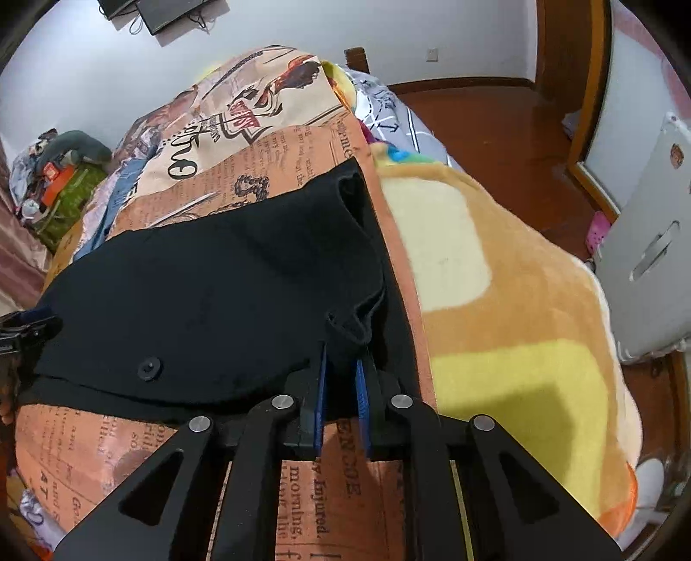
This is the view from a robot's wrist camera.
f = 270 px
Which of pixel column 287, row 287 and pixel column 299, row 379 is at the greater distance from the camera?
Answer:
Pixel column 287, row 287.
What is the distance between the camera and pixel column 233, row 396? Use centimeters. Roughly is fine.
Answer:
Approximately 12 centimeters.
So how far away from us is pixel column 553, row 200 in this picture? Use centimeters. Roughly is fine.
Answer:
Approximately 75 centimeters.
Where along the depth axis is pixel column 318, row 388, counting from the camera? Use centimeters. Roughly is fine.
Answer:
Approximately 8 centimeters.
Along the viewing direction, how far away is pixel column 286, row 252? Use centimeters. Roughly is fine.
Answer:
Approximately 18 centimeters.
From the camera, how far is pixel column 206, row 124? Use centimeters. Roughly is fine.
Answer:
Approximately 37 centimeters.
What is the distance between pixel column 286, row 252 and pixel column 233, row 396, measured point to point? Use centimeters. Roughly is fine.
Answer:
Approximately 10 centimeters.
